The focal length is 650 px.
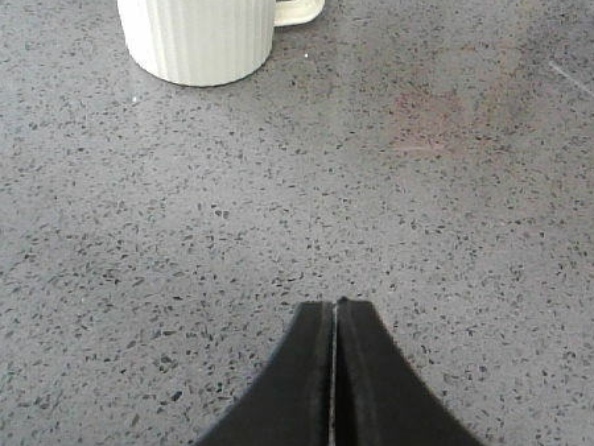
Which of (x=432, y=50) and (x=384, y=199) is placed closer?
(x=384, y=199)

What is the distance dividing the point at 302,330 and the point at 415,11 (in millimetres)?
327

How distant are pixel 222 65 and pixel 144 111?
44mm

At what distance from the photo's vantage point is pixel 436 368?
24.4 cm

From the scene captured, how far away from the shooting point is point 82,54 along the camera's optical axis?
0.336 m

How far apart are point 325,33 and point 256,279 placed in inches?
6.61

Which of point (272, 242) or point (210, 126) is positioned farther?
point (210, 126)

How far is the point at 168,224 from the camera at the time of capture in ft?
0.908

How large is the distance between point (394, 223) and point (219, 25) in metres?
0.122

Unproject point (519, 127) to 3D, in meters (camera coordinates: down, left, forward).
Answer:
(-0.050, -0.115, 0.330)

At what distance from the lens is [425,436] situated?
0.239 ft

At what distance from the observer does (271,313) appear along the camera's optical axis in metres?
0.254

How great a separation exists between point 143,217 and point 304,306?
181mm

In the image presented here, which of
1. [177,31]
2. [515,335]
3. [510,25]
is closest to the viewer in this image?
[515,335]

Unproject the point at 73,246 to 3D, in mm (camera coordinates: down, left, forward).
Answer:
(9, 89, 268)

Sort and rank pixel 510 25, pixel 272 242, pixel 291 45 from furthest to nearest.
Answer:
pixel 510 25
pixel 291 45
pixel 272 242

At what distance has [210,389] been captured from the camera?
0.768 ft

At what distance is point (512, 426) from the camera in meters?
0.232

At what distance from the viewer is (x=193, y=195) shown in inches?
11.31

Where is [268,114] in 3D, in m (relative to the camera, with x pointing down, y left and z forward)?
(-0.054, 0.014, 0.321)

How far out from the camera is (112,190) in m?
0.286

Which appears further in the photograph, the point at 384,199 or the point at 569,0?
the point at 569,0

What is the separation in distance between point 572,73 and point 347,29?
0.130 meters
